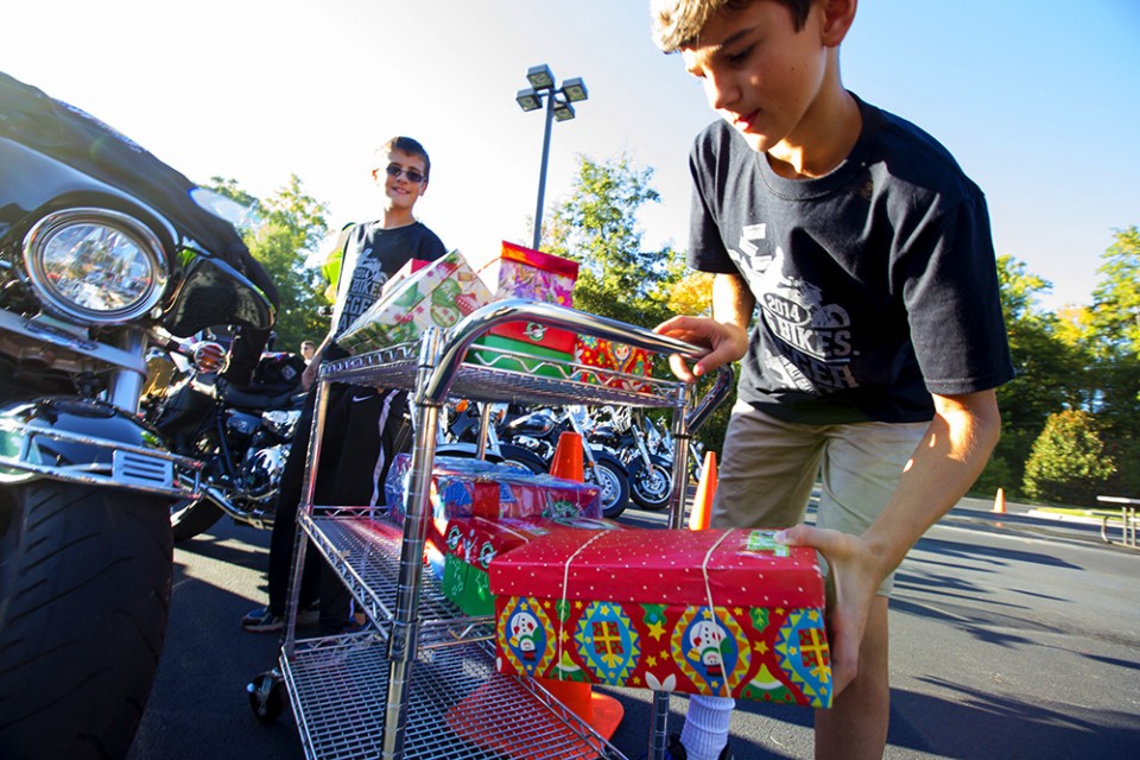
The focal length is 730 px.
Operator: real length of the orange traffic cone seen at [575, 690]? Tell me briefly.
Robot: Around 0.76 m long.
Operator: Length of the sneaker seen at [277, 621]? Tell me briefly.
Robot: Approximately 0.24 m.
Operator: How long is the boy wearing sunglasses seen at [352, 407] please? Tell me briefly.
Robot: 1.48 m end to end.
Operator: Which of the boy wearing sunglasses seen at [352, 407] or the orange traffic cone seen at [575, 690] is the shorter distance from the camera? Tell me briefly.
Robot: I'd say the orange traffic cone.
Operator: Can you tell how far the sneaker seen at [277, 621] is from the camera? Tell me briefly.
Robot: 2.25 m.
